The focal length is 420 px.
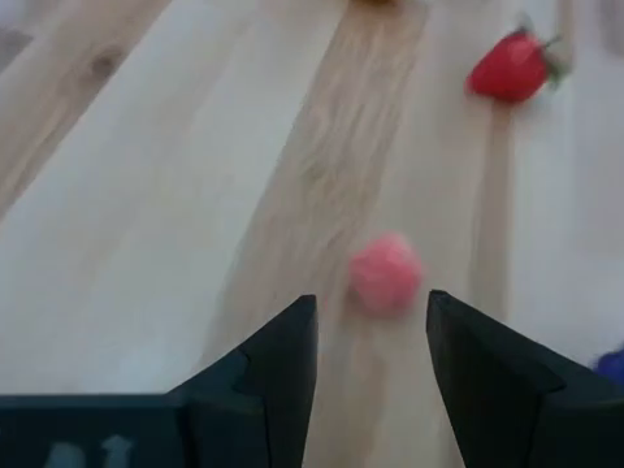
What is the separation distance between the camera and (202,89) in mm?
201

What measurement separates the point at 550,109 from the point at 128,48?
216mm

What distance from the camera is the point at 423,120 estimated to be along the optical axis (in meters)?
0.20

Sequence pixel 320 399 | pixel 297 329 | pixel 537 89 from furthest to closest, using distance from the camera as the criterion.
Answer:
pixel 537 89, pixel 320 399, pixel 297 329

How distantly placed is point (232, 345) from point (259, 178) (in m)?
0.07

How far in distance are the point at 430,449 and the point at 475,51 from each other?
0.668 ft

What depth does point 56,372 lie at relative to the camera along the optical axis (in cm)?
14.1

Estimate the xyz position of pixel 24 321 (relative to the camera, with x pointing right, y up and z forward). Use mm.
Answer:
(-99, -30, 147)

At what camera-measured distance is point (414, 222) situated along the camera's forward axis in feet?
0.58

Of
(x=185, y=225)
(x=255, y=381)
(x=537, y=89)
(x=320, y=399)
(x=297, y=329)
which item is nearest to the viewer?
(x=255, y=381)

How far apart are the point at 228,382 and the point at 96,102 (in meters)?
0.17

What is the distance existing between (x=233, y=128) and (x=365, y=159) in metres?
0.06

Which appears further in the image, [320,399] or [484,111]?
[484,111]

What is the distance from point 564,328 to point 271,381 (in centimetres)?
14.5

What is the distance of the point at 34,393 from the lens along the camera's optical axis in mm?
138

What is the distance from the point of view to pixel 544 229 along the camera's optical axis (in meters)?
0.18

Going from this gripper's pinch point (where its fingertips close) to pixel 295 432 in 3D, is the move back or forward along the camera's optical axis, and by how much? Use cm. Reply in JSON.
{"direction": "back", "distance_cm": 3.1}

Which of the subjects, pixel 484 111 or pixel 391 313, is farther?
pixel 484 111

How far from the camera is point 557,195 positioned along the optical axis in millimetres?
190

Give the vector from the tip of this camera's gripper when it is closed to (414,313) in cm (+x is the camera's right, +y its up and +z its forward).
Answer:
(2.4, -1.0, 5.1)

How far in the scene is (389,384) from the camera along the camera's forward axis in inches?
5.78

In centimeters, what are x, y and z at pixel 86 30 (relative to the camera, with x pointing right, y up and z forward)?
(-11.1, 10.0, 21.2)

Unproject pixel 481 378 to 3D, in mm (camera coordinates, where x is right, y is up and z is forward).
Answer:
(30, -26, 73)

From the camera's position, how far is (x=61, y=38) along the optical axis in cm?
20.9

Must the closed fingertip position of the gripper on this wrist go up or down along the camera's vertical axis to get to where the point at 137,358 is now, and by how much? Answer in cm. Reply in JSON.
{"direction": "down", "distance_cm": 2.2}

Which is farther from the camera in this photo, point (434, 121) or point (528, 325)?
point (434, 121)

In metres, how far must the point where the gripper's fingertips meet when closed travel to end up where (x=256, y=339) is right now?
0.04
